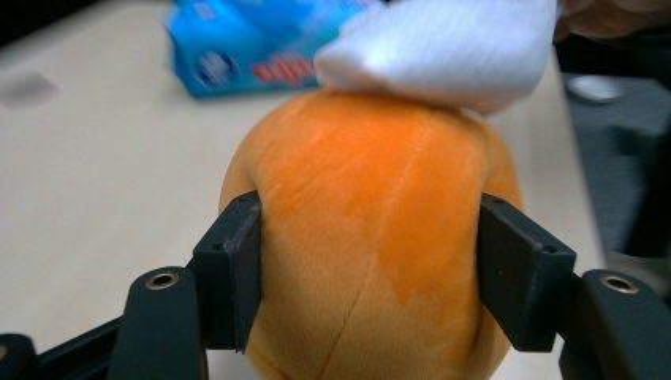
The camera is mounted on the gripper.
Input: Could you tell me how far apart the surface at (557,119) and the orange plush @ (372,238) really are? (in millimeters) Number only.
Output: 284
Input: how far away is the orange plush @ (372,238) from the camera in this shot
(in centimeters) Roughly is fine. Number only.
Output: 7
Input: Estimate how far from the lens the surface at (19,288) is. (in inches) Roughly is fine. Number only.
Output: 8
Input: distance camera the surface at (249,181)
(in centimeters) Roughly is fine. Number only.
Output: 9
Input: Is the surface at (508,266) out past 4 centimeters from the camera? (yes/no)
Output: yes
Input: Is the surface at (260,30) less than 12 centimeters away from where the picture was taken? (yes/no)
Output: no
